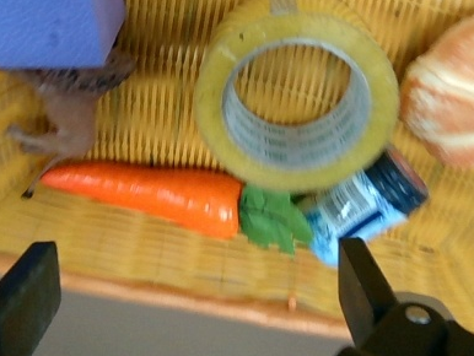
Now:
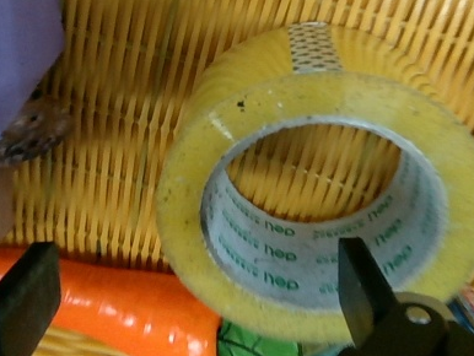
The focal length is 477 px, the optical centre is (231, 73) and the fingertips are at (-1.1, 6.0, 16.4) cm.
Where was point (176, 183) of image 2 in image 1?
[206, 89]
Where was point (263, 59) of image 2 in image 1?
[253, 9]
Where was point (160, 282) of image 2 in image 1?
[197, 173]
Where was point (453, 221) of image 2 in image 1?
[375, 100]
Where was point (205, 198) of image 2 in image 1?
[224, 99]
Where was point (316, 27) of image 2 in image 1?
out of view
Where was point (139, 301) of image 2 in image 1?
[183, 185]
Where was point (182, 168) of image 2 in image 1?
[209, 79]
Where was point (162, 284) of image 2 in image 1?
[198, 173]
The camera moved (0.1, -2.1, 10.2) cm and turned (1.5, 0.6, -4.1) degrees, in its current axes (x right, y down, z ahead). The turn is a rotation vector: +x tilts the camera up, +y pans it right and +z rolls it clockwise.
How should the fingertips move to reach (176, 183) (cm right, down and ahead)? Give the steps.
Same point in image 1: (206, 89)
Lens distortion: small
Without the rotation = (206, 89) rotated by (-1.5, -0.6, 4.1) degrees = (199, 100)
Parallax in y = 100 - 183 = -83 px
Pixels from centre = 100 - 73 = 27 px
Depth = (focal length * move down - pixels from centre * move ahead) / parallax = (477 * (-2.1) - 27 * 10.2) / (-83) = (-1001.7 - 275.4) / (-83) = -1277.1 / (-83) = 15.4 cm
Right of the camera = (x - centre x) * depth / focal length = (176 - 231) * 15.4 / 477 = -1.8 cm
Down from the camera = (y - centre y) * depth / focal length = (183 - 73) * 15.4 / 477 = 3.6 cm
Offset = (right, down, depth) - fingertips = (-1.8, 3.6, 15.4) - (-1.1, 6.0, 16.4) = (-0.7, -2.4, -1.0) cm
Between the fingers? no
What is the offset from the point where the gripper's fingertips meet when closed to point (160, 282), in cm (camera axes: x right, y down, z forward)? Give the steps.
Same point in image 1: (197, 173)
Lens distortion: small
Without the rotation = (197, 173) rotated by (-1.5, -0.6, 4.1) degrees = (184, 183)
Parallax in y = 183 - 282 = -99 px
Pixels from centre = 183 - 73 = 110 px
Depth = (focal length * move down - pixels from centre * move ahead) / parallax = (477 * (-2.1) - 110 * 10.2) / (-99) = (-1001.7 - 1122) / (-99) = -2123.7 / (-99) = 21.5 cm
Right of the camera = (x - centre x) * depth / focal length = (160 - 231) * 21.5 / 477 = -3.2 cm
Down from the camera = (y - centre y) * depth / focal length = (282 - 73) * 21.5 / 477 = 9.4 cm
Offset = (right, down, depth) - fingertips = (-3.2, 9.4, 21.5) - (-1.1, 6.0, 16.4) = (-2.1, 3.4, 5.1) cm
Between the fingers? no
